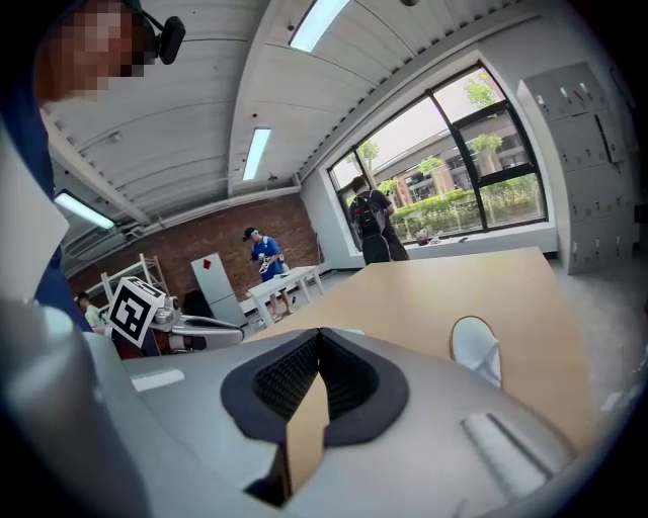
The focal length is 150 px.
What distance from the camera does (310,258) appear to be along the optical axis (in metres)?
3.994

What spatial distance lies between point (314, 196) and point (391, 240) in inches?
102.29

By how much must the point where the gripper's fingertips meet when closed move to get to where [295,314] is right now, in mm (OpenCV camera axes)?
(-135, 266, 633)

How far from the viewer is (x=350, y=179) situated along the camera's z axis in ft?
9.776

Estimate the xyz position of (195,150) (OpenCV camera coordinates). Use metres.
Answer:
(-1.677, -1.350, 1.424)

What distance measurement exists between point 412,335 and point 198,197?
374.4 centimetres

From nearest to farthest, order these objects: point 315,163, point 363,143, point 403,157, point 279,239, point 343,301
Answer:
point 343,301 < point 403,157 < point 363,143 < point 315,163 < point 279,239

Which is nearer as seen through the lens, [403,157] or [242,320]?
[403,157]

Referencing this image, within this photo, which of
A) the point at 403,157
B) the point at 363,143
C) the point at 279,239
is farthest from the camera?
the point at 279,239

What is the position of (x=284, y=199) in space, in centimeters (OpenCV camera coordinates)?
(-99.4, -134.3, 371.9)

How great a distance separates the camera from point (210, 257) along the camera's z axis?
231.1 cm

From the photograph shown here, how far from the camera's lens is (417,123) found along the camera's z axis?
162.0 cm

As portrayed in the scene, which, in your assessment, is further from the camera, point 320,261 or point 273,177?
point 320,261

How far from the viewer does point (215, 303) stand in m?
2.283

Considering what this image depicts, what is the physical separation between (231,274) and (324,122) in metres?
3.395

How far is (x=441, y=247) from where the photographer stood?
72.17 inches

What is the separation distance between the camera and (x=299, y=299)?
303.1 centimetres

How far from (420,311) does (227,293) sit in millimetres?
2903

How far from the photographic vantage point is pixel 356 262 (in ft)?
10.967

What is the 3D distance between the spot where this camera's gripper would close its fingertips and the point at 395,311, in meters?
0.464

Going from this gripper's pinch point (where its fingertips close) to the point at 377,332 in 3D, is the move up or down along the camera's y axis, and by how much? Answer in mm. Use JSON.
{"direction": "down", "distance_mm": 185}

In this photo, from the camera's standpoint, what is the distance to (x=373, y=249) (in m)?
1.546

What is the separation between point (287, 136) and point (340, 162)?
1.334 meters

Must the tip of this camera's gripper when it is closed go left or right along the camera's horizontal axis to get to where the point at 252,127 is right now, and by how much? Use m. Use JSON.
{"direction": "left", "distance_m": 0.930}

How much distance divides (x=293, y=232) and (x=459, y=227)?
3425mm

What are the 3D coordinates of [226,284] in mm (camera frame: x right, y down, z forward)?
(-1725, 586, 2421)

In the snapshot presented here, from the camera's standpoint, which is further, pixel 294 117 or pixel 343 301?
pixel 294 117
